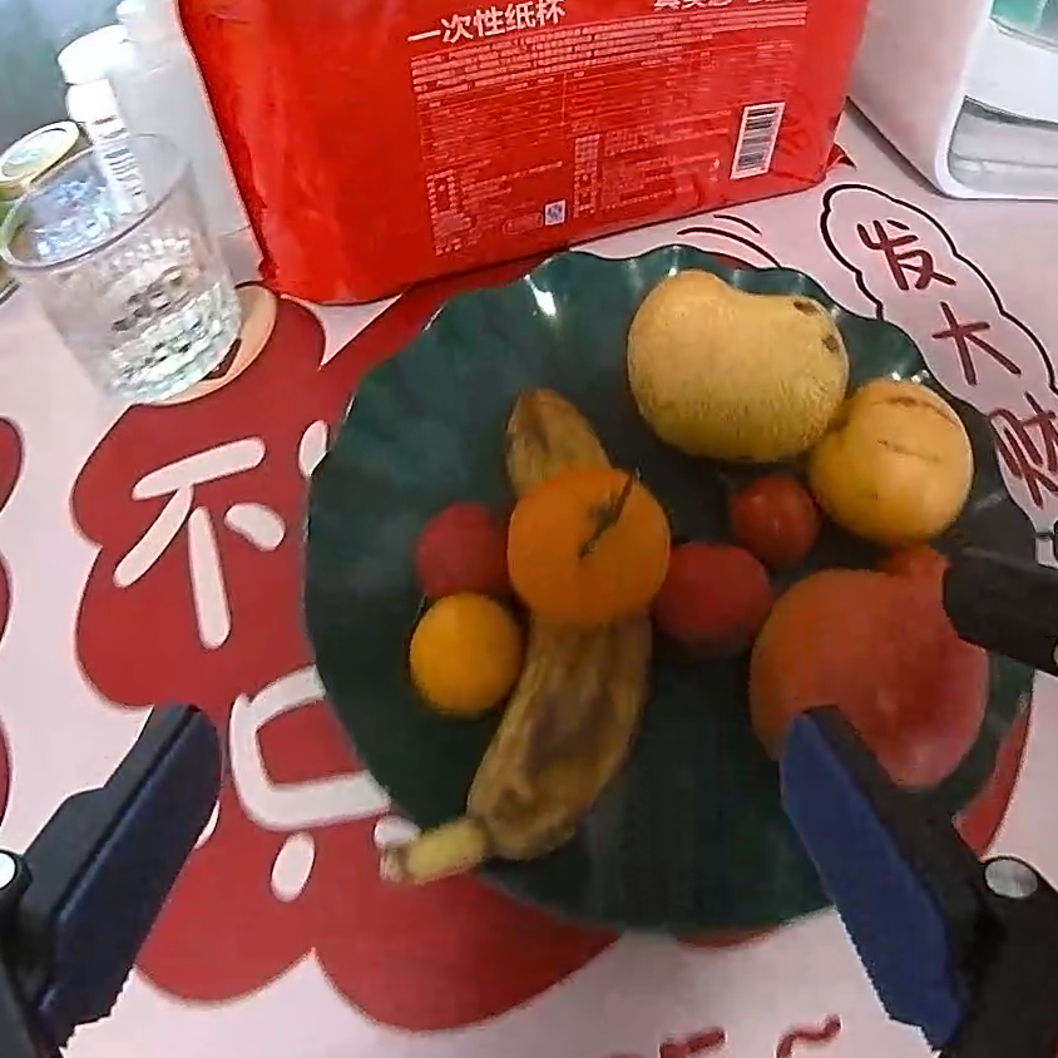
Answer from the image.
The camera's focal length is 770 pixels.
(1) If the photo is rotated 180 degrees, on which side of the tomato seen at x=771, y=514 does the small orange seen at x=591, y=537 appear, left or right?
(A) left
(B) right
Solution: B
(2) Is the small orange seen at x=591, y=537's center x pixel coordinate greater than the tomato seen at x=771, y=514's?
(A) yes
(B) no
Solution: B
